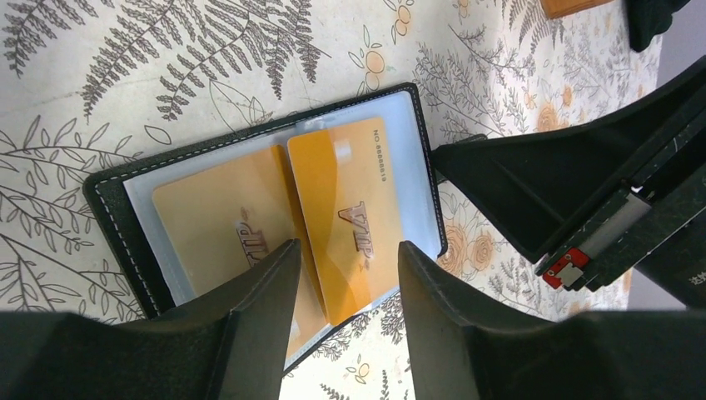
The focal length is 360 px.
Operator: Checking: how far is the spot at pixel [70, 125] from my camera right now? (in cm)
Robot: 10.6 centimeters
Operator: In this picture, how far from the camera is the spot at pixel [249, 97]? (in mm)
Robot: 141 millimeters
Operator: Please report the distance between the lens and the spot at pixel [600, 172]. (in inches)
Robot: 6.0 inches
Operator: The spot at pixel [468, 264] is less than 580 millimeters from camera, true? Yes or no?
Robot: yes
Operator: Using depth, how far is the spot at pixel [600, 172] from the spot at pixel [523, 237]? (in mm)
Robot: 43 millimeters
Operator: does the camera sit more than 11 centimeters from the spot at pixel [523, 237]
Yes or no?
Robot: yes
